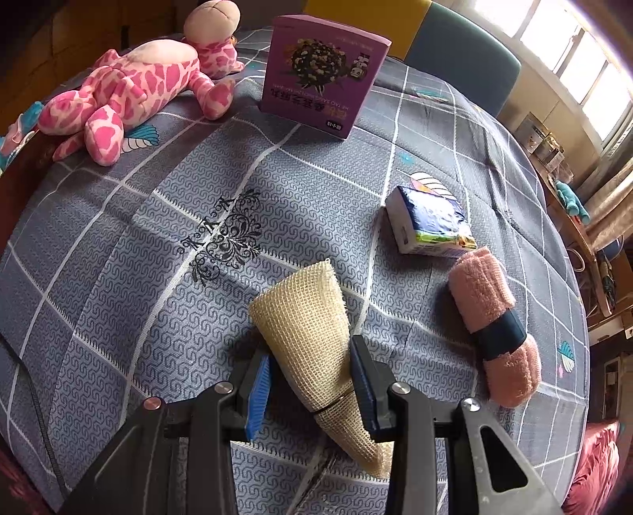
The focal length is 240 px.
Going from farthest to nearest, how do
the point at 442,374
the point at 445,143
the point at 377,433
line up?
the point at 445,143 → the point at 442,374 → the point at 377,433

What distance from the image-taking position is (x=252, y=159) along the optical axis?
0.17 metres

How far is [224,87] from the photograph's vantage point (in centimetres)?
16.6

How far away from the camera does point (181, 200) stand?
136 mm

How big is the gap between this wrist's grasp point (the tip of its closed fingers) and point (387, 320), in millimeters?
50

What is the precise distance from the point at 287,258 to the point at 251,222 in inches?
1.35

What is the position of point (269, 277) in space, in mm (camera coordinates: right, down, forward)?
(-24, 0, 138)

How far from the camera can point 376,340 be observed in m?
0.14

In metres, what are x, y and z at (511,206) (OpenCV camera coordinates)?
(0.308, -0.107, 0.268)

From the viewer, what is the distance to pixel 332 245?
0.16 m

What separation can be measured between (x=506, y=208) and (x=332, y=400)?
36.0cm

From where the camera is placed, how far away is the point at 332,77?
0.16 metres

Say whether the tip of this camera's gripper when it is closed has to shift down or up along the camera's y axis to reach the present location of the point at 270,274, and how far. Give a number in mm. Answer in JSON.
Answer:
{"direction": "up", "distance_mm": 38}

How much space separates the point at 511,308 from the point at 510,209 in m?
0.24

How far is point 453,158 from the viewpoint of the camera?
28.2 centimetres

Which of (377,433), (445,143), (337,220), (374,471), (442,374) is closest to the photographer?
(377,433)

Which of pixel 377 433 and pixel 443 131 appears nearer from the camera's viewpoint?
pixel 377 433

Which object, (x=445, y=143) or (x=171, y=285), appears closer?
(x=171, y=285)

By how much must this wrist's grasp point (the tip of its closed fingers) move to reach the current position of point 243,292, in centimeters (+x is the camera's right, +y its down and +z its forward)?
(-3.8, -2.8, 0.0)

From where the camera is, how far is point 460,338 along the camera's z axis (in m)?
0.15

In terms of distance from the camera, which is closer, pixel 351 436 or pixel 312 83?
pixel 351 436

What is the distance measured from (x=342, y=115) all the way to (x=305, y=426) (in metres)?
0.25

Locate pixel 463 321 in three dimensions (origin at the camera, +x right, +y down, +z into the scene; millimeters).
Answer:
(116, 34, 158)

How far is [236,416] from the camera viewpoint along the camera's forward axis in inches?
2.68

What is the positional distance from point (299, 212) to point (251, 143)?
7.5cm

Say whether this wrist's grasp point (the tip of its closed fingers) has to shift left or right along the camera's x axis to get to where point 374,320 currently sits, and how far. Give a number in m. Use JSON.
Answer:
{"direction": "right", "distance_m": 0.037}

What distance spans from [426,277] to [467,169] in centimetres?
23.9
